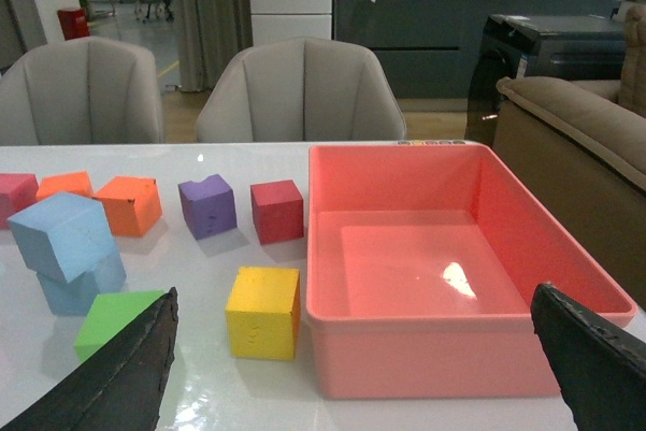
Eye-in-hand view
| the red bin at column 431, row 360 distance (gripper tips) | 27 cm |
| wrist-cam vertical offset from the gripper axis to the yellow block | 20 cm down |
| forward reach from the fingertips to the yellow block | 20 cm |
| the yellow block offset left or right of the jaws | 4 cm left |
